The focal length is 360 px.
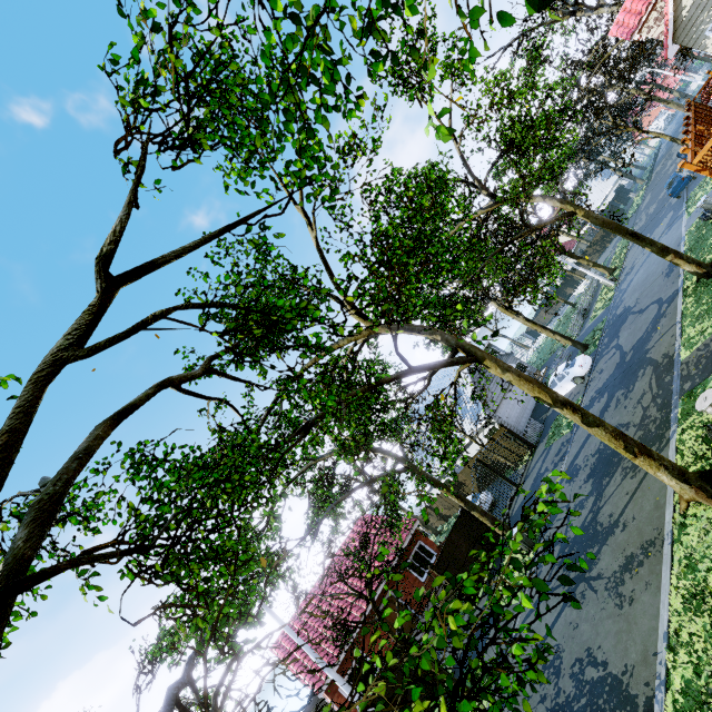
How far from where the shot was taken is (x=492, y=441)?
83.7ft

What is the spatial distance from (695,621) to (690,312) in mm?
13252

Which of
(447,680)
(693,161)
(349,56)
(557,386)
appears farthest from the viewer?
(557,386)

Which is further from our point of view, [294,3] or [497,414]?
[497,414]

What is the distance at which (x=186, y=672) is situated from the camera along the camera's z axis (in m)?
6.38

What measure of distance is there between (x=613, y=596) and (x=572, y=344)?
21338mm

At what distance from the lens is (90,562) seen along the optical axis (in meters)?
4.08

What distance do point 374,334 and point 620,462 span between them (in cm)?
1026

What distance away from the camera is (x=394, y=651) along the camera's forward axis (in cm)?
356

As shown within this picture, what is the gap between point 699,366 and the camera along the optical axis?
12109mm

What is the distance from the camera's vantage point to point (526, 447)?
23953 mm

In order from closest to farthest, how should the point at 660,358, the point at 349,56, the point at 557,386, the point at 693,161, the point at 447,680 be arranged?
the point at 447,680, the point at 349,56, the point at 693,161, the point at 660,358, the point at 557,386

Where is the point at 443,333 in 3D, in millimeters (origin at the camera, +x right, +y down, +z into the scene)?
(2836, -741, 11562)

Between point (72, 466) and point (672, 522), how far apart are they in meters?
13.0

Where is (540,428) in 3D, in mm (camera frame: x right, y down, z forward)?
(12744, 5044, 24641)

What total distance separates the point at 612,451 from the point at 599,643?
7.49 meters

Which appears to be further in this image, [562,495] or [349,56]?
[349,56]

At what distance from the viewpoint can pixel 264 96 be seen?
3.39 m

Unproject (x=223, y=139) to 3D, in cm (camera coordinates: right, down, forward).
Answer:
(-212, -345, 568)

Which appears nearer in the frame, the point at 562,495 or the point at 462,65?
the point at 562,495

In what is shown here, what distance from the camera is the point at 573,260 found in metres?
57.1

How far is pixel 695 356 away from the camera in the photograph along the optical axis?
41.6 feet

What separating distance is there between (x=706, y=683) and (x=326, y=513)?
37.7 ft
